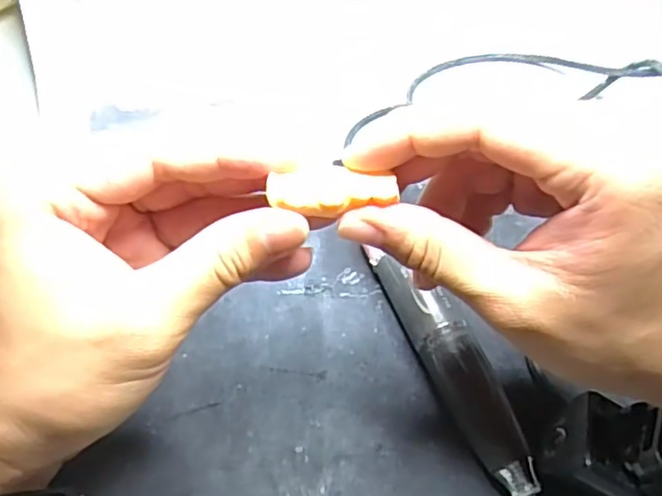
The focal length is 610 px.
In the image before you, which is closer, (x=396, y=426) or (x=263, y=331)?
(x=396, y=426)

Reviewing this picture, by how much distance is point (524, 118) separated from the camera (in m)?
0.392

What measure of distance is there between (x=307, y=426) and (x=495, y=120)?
232mm

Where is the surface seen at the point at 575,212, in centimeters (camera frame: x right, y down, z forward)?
(6.6, -1.0, 16.6)

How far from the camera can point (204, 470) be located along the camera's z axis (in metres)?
0.269

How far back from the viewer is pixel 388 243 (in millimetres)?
191

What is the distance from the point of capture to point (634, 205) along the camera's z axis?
15.7 centimetres

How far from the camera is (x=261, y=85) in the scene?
416 millimetres

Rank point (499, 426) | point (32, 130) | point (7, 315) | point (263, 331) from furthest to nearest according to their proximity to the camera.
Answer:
point (32, 130) → point (263, 331) → point (499, 426) → point (7, 315)

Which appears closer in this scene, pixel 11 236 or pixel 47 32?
pixel 11 236

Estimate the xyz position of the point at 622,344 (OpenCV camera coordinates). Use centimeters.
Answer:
(8.3, 2.7, 17.5)

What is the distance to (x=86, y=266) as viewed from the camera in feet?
0.598

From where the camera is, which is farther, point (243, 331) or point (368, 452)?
point (243, 331)

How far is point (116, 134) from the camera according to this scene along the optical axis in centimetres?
38.5

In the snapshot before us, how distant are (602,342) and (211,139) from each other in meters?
0.282

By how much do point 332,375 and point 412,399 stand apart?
39mm

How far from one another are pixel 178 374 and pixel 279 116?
18.6cm

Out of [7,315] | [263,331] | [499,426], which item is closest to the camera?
[7,315]

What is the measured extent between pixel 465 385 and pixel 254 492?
4.03 inches

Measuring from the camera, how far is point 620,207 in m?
0.158

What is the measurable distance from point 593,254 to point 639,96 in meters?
0.261

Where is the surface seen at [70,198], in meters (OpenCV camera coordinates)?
(-0.076, -0.014, 0.180)

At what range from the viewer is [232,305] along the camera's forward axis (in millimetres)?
316
